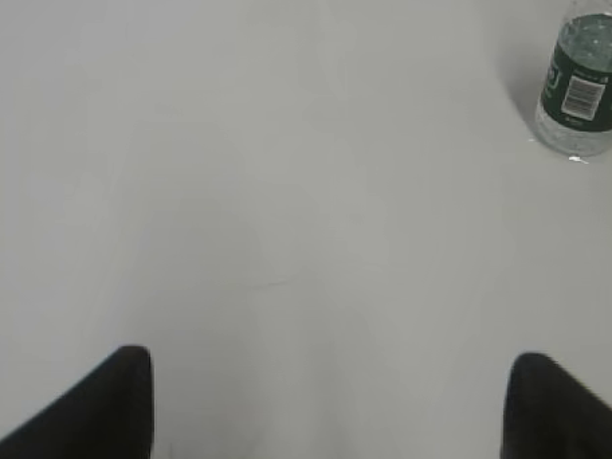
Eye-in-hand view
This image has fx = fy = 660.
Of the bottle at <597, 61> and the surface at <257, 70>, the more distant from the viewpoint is the surface at <257, 70>.
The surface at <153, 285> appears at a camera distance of 0.420 m.
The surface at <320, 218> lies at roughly 0.447 m from the camera.
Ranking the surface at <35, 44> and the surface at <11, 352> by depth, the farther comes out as the surface at <35, 44>.
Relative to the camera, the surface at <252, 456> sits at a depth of 0.351 m.
